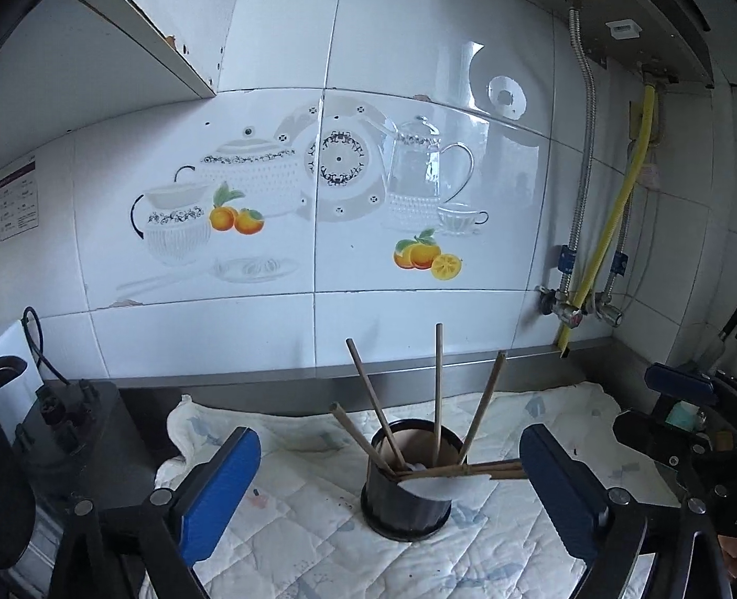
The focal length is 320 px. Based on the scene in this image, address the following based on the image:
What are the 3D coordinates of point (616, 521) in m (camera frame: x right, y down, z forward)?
(0.059, 0.052, 0.046)

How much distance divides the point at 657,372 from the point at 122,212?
1.786 ft

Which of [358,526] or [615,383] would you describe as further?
[615,383]

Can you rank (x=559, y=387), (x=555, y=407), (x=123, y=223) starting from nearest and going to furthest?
(x=123, y=223), (x=555, y=407), (x=559, y=387)

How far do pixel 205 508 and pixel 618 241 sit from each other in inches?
26.00

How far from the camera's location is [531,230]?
1.468ft

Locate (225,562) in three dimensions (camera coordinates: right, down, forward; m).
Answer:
(-0.169, 0.284, 0.244)

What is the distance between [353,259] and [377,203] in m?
0.075

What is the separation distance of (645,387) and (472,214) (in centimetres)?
54.0

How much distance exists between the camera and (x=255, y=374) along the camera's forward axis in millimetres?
417

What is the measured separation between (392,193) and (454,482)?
321 mm

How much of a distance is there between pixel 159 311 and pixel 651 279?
888mm

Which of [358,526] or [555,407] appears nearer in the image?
[358,526]

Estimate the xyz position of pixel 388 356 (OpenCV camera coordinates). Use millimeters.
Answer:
(29, 83, 469)

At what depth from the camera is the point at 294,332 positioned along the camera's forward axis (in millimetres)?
420

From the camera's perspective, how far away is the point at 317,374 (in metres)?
0.429

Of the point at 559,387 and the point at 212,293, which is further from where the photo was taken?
the point at 559,387

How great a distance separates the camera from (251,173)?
0.333 metres

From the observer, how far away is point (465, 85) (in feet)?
1.130

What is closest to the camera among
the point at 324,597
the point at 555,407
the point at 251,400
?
the point at 324,597

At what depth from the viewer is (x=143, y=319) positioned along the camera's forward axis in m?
0.356

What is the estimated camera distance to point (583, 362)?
0.560 meters

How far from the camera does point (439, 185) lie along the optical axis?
0.391 metres
